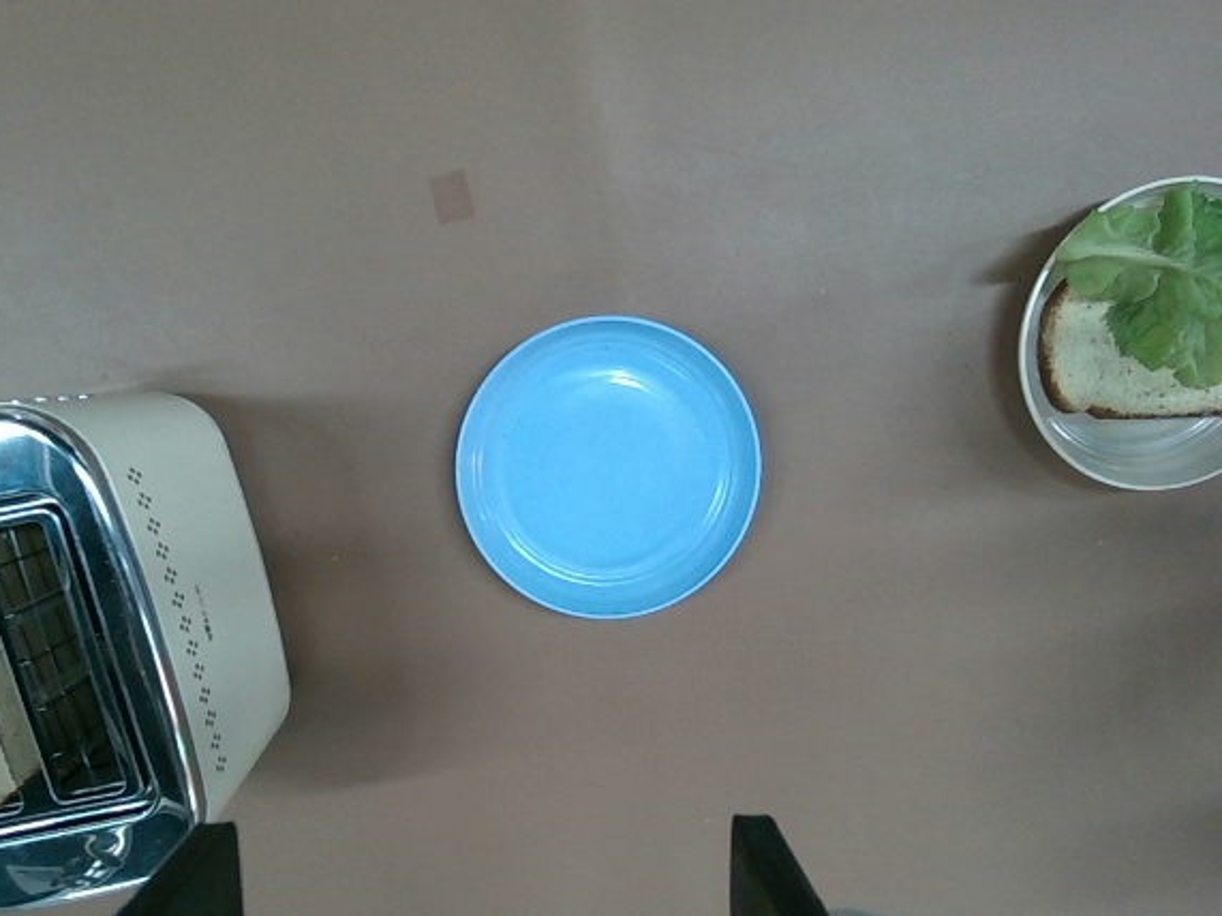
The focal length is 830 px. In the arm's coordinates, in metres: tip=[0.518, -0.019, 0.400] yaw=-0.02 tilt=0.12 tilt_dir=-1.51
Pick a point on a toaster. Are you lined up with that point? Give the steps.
Toaster: at (82, 523)
Going straight down, the gripper lands at: (522, 495)
Gap right in the picture: about -0.201 m
Gap up in the picture: about 0.020 m (as if seen from straight overhead; perspective puts the point's pixel below the landing spot)
Picture right, in the arm's axes = (cos(yaw), sin(yaw)) = (cos(-0.02), sin(-0.02)) = (1.000, -0.020)
Picture up, in the arm's axes = (-sin(yaw), cos(yaw)) = (0.020, 1.000)
Move = gap right * picture right + gap up * picture up = -0.201 * (1.000, -0.020) + 0.020 * (0.020, 1.000) = (-0.201, 0.024) m
Goal = tip + move = (0.518, -0.019) + (-0.201, 0.024) = (0.317, 0.005) m
Distance to move = sqrt((-0.201)^2 + 0.024^2) = 0.202 m
Lined up (within 0.02 m)? 0.202 >= 0.02, so no
